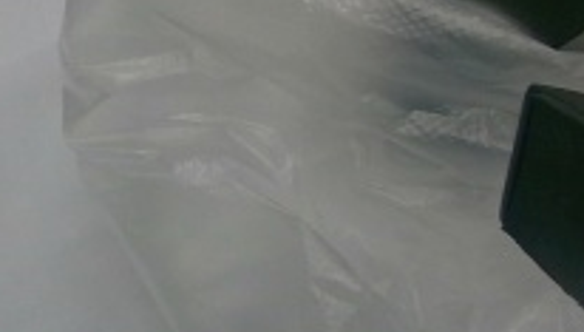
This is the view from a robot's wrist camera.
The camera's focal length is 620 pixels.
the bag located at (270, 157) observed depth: 168 mm
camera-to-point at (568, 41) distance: 165 mm
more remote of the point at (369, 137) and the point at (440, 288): the point at (440, 288)
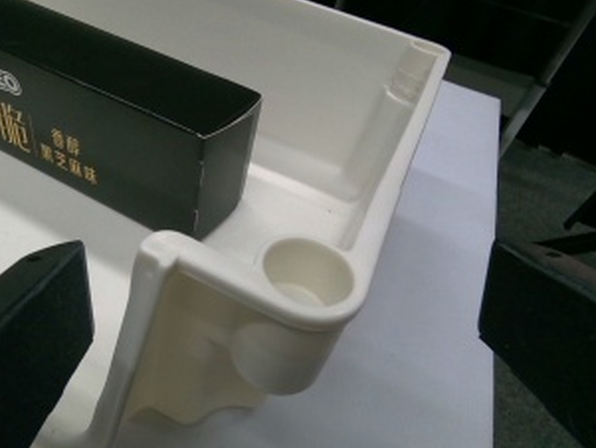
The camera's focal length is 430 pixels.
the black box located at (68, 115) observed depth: 161 mm
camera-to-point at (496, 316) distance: 90 mm
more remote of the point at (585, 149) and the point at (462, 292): the point at (585, 149)
